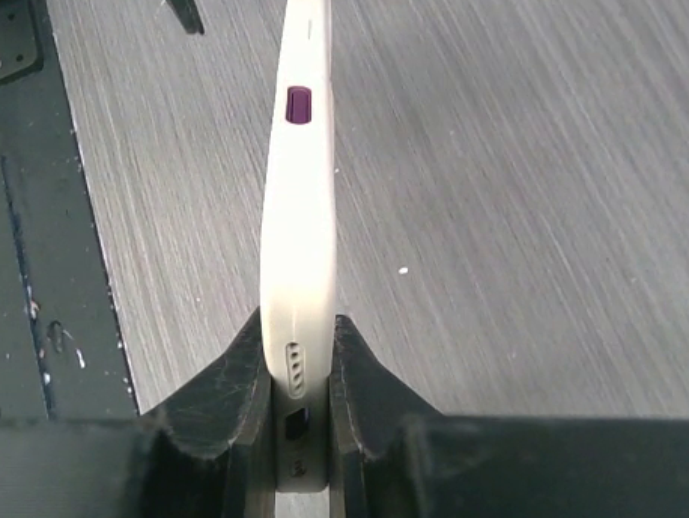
[INFO] pixel (134, 332)–pixel (295, 315) distance (inches): 12.8
[INFO] depth to pixel (57, 264) (inches): 15.8
[INFO] pixel (127, 83)–pixel (32, 62) distance (inches): 3.2
[INFO] camera proximity pixel (494, 170) vs pixel (295, 315): pixel (295, 315)
[INFO] pixel (21, 158) z distance from camera (inches): 16.7
[INFO] distance pixel (494, 170) to pixel (57, 264) (inches): 11.9
